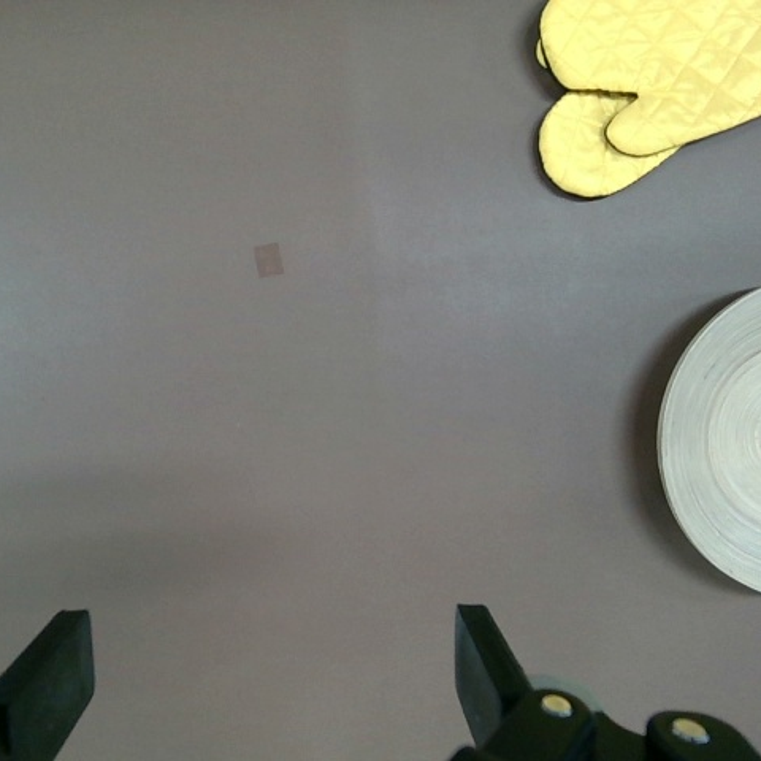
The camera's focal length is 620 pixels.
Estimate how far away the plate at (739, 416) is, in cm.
56.9
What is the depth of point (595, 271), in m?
0.579
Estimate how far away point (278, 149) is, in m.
0.572
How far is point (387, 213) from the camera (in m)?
0.576
